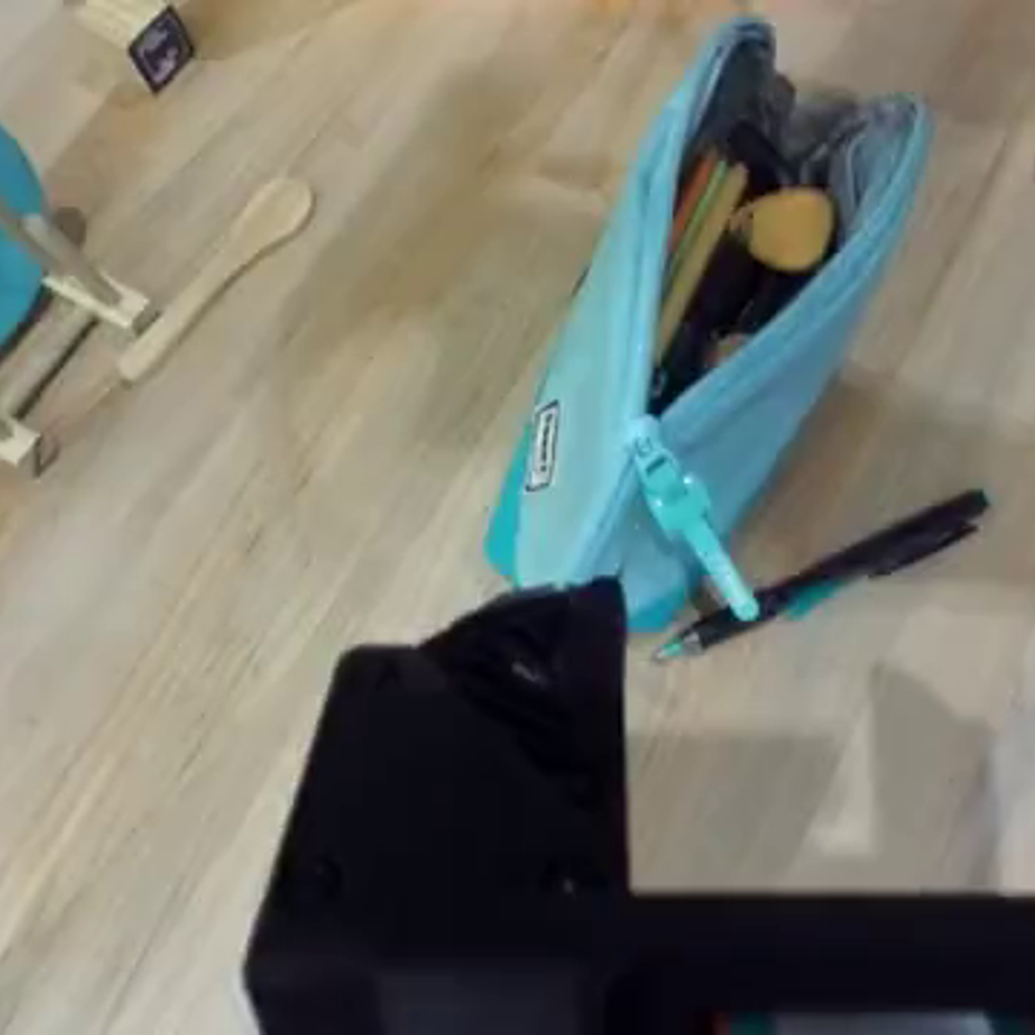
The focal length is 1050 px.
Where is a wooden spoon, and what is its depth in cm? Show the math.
Position in the image: (271, 219)
Endpoints: (117, 370), (302, 185)
Size in pixels = √((302 − 117)² + (370 − 185)²) = 262 px
Actual size ≈ 11.0 cm
Distance = focal length × actual size ÷ size in pixels = 1050 × 11.0 ÷ 262 = 44.1 cm
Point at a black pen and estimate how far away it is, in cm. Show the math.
Position in the image: (941, 527)
Endpoints: (667, 660), (987, 503)
Size in pixels = √((987 − 667)² + (660 − 503)²) = 356 px
Actual size ≈ 14.0 cm
Distance = focal length × actual size ÷ size in pixels = 1050 × 14.0 ÷ 356 = 41.3 cm
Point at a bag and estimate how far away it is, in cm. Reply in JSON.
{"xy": [633, 484], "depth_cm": 32.7}
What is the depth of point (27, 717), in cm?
39.0
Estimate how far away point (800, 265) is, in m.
0.41
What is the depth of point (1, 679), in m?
0.39
